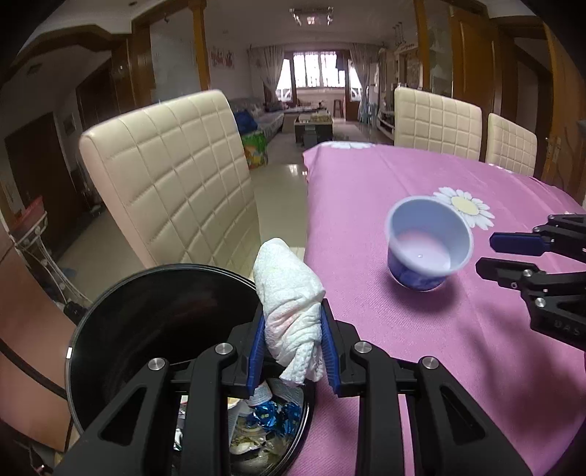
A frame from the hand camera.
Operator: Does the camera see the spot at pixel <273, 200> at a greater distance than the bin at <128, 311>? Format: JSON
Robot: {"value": true}
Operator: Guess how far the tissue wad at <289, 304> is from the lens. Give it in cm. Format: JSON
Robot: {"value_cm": 10.1}
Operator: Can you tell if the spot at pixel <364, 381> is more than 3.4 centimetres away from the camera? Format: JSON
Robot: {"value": true}
